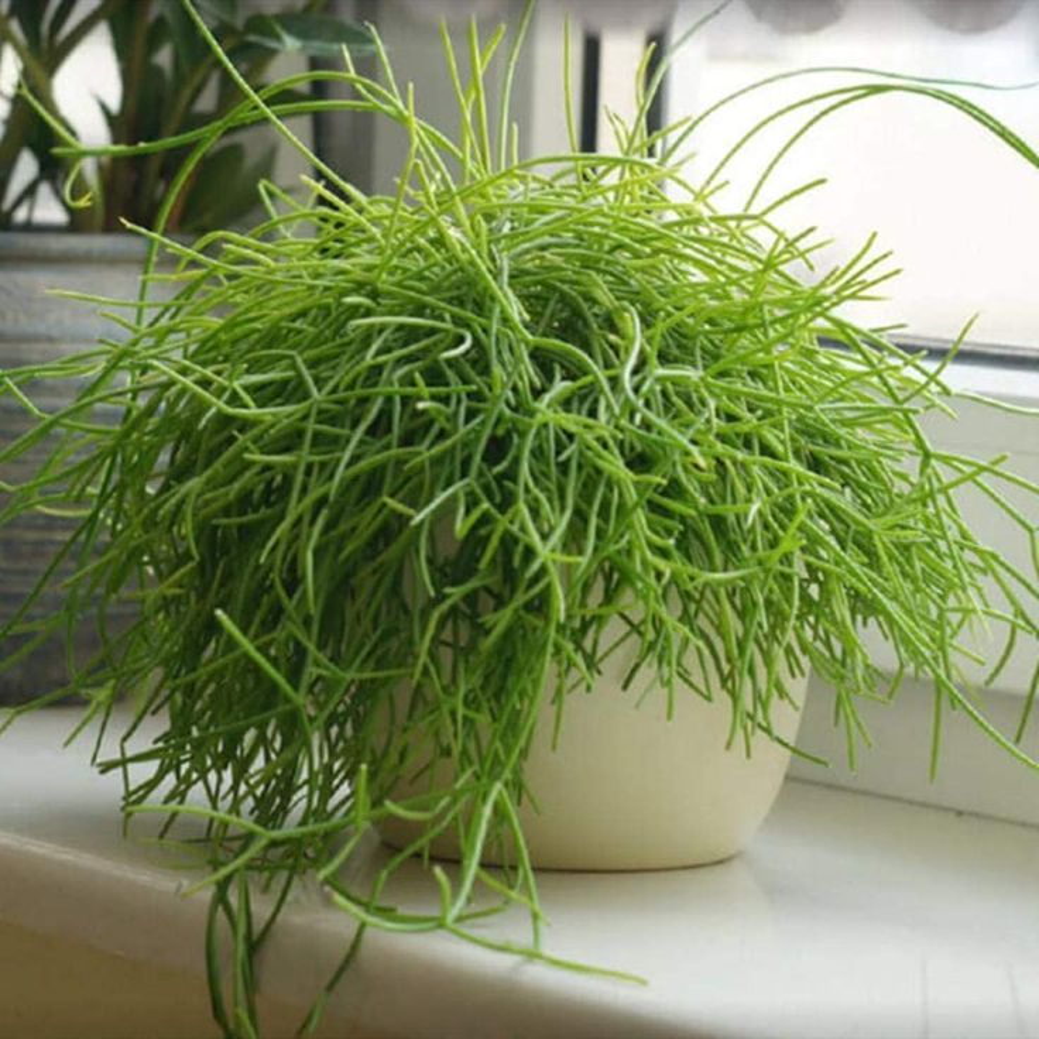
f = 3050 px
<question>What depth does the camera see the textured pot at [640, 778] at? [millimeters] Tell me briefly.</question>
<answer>1024 mm.</answer>
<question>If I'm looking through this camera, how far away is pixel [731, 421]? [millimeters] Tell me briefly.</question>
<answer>Close to 1003 mm.</answer>
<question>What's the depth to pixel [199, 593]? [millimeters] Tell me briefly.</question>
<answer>Its depth is about 1013 mm.</answer>
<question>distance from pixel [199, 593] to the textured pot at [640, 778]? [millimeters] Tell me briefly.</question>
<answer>It comes to 160 mm.</answer>
